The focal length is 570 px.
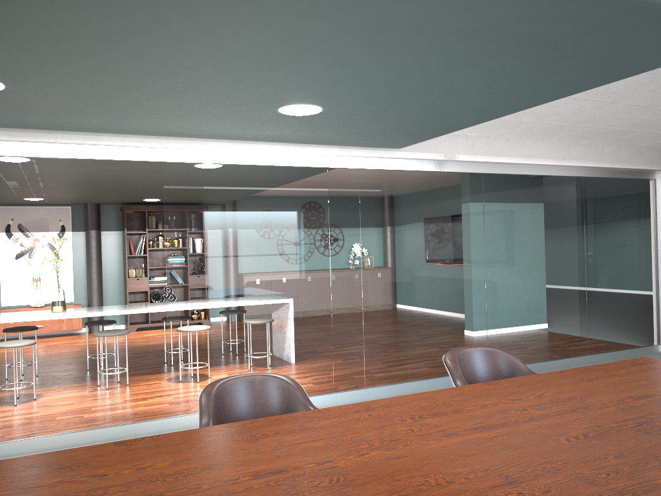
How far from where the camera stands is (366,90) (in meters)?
2.87

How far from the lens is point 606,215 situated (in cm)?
586

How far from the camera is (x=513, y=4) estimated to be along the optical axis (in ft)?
6.19

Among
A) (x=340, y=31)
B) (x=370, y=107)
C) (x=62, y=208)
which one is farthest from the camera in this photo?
(x=62, y=208)

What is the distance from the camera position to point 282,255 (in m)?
4.36

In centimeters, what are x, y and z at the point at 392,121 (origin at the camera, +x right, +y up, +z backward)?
(39, 80, -363)

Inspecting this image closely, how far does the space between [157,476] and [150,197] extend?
7381 millimetres

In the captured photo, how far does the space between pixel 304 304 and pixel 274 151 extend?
1188mm

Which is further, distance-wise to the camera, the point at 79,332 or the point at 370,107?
the point at 79,332

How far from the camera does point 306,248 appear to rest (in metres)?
4.45

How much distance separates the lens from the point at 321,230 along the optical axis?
4.51m

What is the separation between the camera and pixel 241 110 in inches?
126

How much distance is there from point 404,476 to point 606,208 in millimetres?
5314

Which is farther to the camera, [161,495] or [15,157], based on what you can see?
[15,157]

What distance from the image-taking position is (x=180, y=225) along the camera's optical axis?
4051 mm

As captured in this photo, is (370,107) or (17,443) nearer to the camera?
(370,107)

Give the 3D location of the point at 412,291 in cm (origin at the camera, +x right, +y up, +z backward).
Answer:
(70, -37, -486)

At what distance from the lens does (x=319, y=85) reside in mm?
2765

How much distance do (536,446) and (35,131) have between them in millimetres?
3397

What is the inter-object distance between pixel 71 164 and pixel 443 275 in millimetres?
3381

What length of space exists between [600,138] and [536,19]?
3820mm

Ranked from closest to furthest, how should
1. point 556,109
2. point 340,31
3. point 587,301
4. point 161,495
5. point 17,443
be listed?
point 161,495 < point 340,31 < point 17,443 < point 556,109 < point 587,301

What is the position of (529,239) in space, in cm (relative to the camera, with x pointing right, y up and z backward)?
(189, 8, -542)
